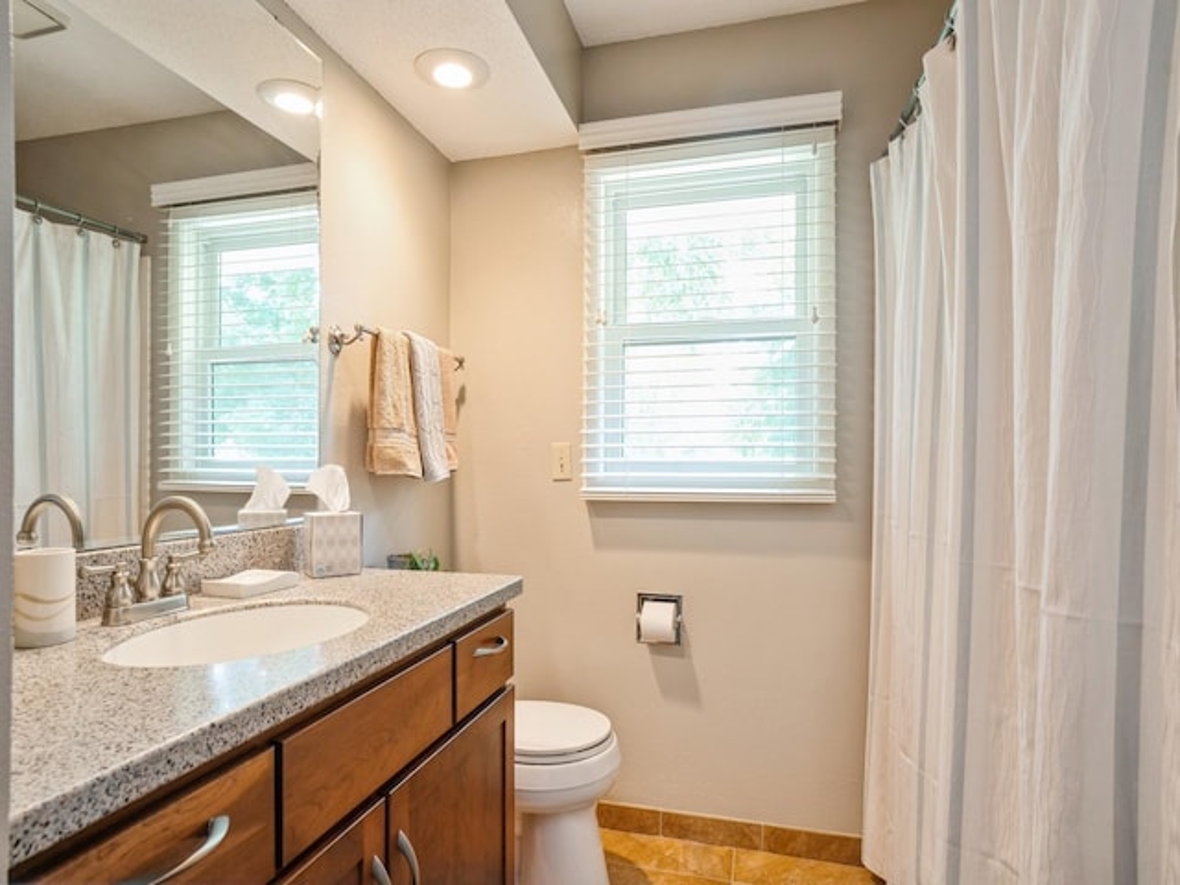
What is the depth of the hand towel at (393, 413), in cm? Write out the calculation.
Endpoints: (394, 330), (393, 476)
True span ≈ 38.6 cm
Span in the image = √((394 − 393)² + (476 − 330)²) = 146 px
Focal length ≈ 640 px
Distance = focal length × true span / span in the image = 640 × 38.6 / 146 = 169.2 cm
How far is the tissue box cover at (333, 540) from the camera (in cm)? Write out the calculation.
Endpoints: (332, 511), (332, 577)
True span ≈ 15.0 cm
Span in the image = 577 − 511 = 66 px
Distance = focal length × true span / span in the image = 640 × 15.0 / 66 = 145.5 cm
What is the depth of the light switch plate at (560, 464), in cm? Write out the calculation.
Endpoints: (561, 441), (562, 482)
True span ≈ 13.4 cm
Span in the image = √((562 − 561)² + (482 − 441)²) = 41 px
Distance = focal length × true span / span in the image = 640 × 13.4 / 41 = 209.2 cm
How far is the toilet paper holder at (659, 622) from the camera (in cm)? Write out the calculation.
Endpoints: (659, 593), (659, 645)
True span ≈ 16.1 cm
Span in the image = 645 − 593 = 52 px
Distance = focal length × true span / span in the image = 640 × 16.1 / 52 = 198.2 cm
